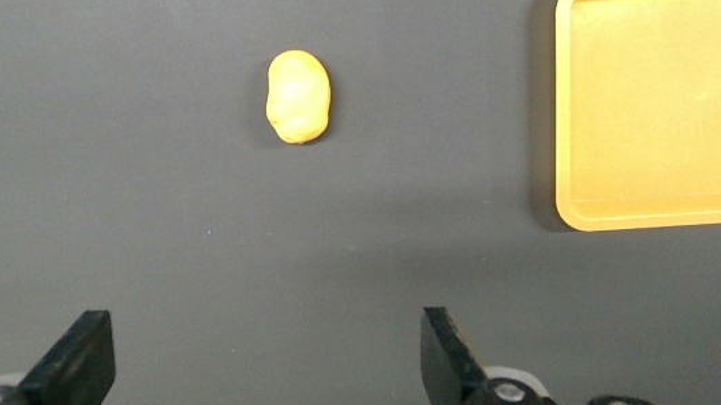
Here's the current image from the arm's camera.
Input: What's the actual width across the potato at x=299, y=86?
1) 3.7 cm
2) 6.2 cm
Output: 2)
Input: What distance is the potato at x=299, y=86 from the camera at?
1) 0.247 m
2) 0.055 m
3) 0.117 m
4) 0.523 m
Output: 4)
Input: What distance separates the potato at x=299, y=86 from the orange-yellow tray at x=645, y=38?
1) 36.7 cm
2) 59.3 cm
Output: 1)
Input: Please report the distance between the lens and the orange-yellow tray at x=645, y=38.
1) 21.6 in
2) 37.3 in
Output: 1)
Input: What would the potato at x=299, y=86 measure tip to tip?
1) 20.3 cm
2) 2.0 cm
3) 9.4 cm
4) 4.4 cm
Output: 3)
